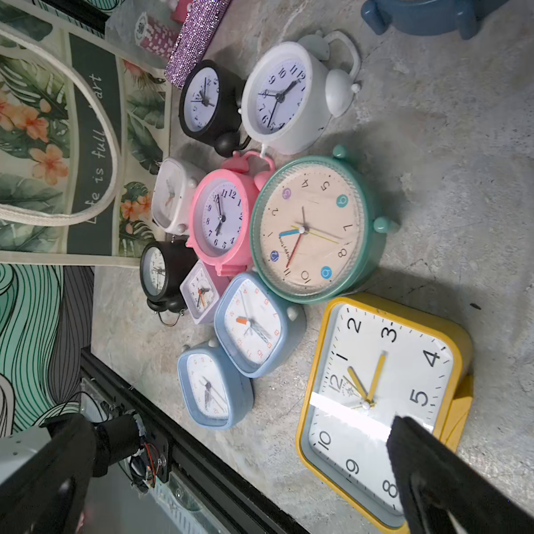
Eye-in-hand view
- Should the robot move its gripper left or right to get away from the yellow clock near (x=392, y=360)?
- left
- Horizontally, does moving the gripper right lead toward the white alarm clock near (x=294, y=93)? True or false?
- true
